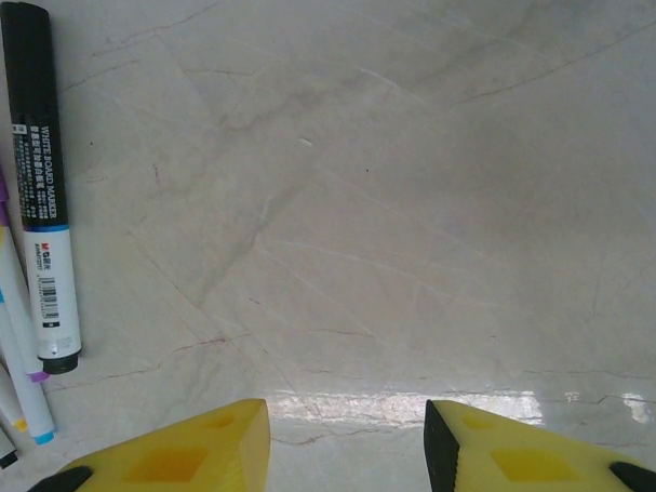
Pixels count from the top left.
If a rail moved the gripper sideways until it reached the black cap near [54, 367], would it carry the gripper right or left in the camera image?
left
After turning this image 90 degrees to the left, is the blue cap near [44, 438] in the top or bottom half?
bottom
